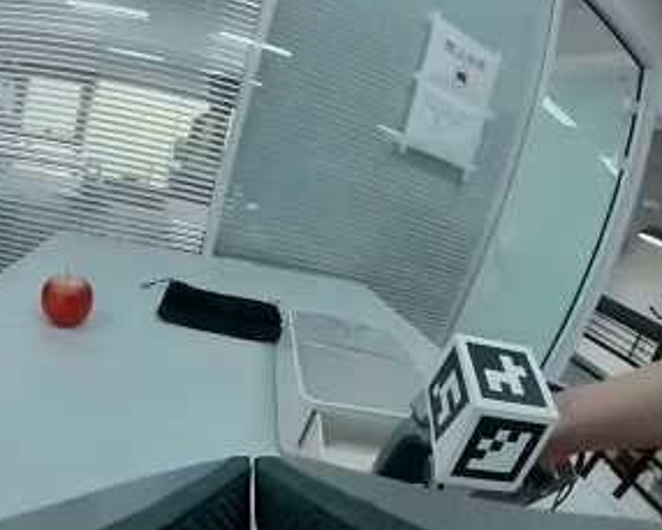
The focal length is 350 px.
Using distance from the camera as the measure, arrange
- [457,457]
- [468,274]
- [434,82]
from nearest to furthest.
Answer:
1. [457,457]
2. [434,82]
3. [468,274]

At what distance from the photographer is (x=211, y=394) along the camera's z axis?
40.4cm

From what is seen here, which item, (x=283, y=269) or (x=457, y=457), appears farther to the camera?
(x=283, y=269)

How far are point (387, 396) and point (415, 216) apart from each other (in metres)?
0.940

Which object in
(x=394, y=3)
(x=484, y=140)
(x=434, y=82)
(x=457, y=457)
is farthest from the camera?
(x=484, y=140)

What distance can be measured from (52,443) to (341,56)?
1.130 meters

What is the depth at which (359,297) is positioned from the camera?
1.058 m

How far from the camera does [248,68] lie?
2.894ft

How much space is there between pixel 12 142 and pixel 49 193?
0.591 feet

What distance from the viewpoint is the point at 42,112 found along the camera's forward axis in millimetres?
692

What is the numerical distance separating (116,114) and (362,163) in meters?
0.736

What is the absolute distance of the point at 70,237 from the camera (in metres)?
0.754

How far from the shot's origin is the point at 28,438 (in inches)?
8.79

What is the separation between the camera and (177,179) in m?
0.901

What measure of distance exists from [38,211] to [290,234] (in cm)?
75.5

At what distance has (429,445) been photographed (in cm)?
29.8

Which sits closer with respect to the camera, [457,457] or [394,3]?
[457,457]

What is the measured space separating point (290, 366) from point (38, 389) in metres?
0.301

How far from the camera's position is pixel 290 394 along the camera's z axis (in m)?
0.376

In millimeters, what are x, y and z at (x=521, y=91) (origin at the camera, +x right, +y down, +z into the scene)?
(766, -672, 1287)

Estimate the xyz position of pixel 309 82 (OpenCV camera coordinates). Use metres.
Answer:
(-0.047, -0.532, 0.969)

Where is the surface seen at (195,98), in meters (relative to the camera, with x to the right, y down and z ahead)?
(-0.348, -0.463, 0.858)

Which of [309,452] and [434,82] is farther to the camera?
[434,82]
